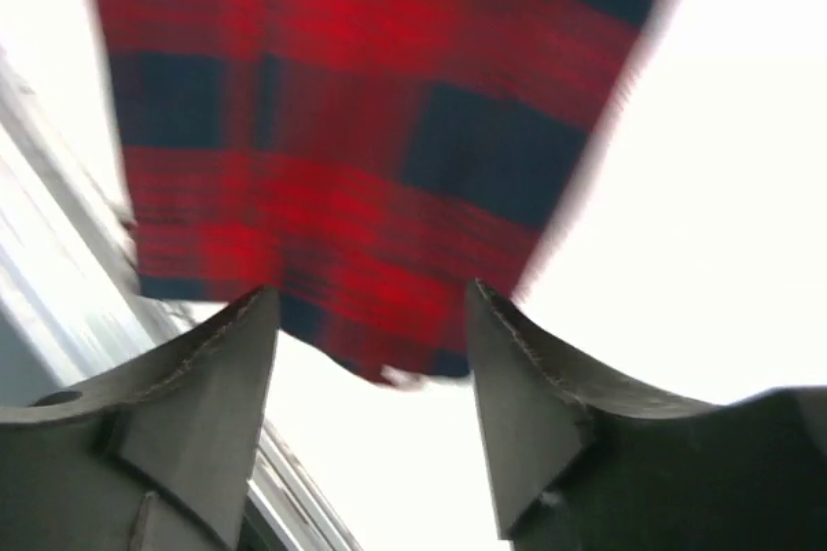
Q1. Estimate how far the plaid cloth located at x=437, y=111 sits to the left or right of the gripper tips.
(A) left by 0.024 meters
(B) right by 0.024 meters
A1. B

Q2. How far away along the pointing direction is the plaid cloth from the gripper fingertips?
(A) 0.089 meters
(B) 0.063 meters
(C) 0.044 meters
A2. A

